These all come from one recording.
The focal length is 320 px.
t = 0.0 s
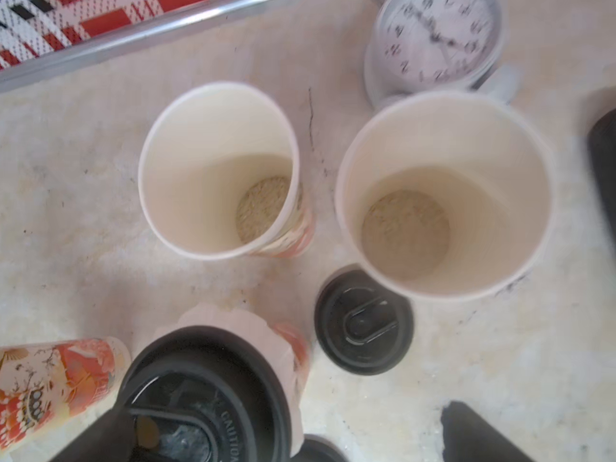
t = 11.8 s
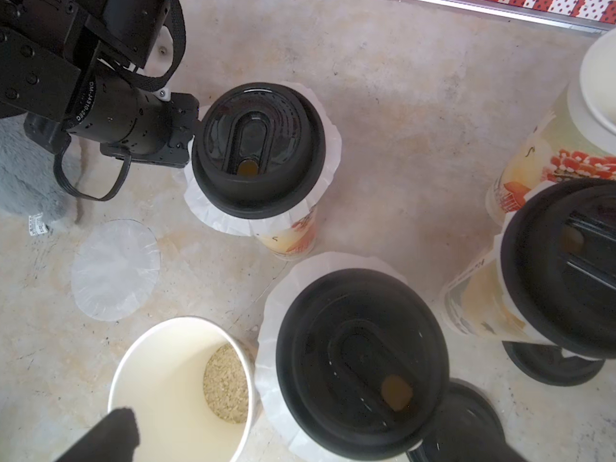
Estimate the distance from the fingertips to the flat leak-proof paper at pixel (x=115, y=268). About 14.6 inches from the flat leak-proof paper at pixel (x=115, y=268).
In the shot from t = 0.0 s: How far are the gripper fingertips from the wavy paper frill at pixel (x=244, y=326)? About 2.6 inches from the wavy paper frill at pixel (x=244, y=326).
